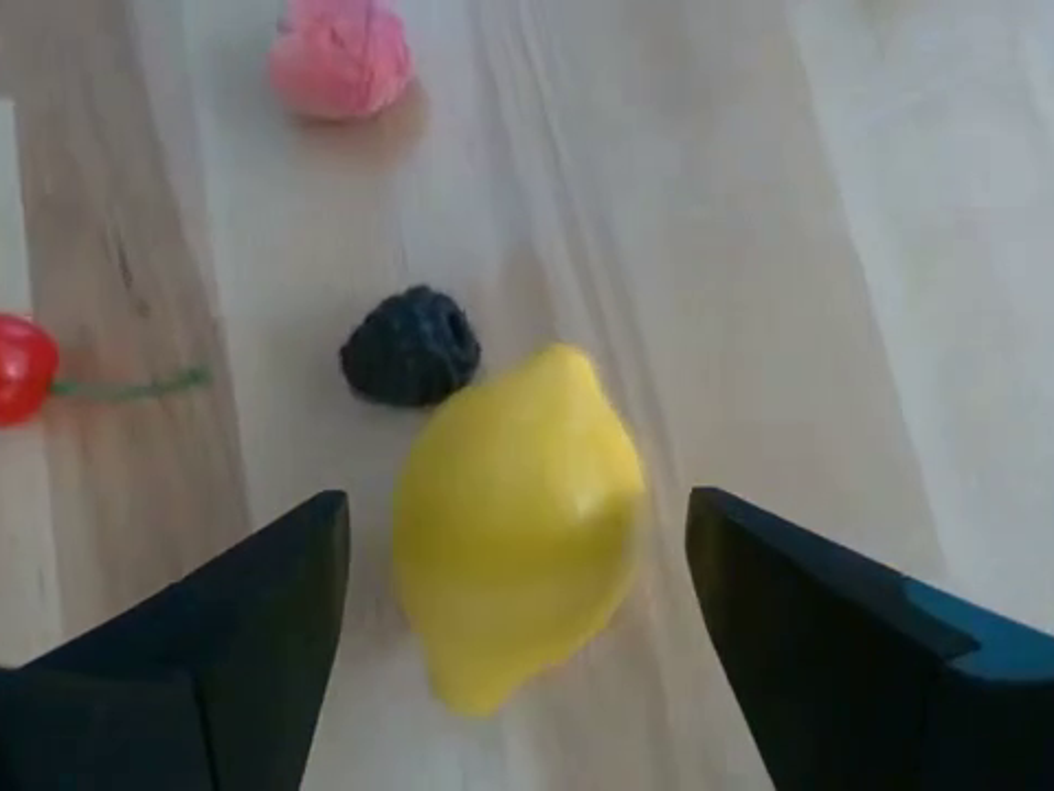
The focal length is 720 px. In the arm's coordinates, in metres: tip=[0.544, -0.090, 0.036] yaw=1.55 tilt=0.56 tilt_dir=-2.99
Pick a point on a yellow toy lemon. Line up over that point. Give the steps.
Yellow toy lemon: at (517, 521)
Where the gripper would land: (527, 516)
Error right in the picture ≈ -0.002 m
Error up in the picture ≈ -0.001 m
Picture right, in the arm's axes = (cos(yaw), sin(yaw)) = (cos(1.55), sin(1.55)) = (0.021, 1.000)
Picture up, in the arm's axes = (-sin(yaw), cos(yaw)) = (-1.000, 0.021)
Move = error right × picture right + error up × picture up = -0.002 × (0.021, 1.000) + (-0.001) × (-1.000, 0.021) = (0.001, -0.002) m
New position = tip + move = (0.544, -0.090) + (0.001, -0.002) = (0.545, -0.092) m
Distance to move = √(0.001² + (-0.002)²) = 0.002 m
Lined up before moving (within 0.02 m)? 0.002 < 0.02, so yes
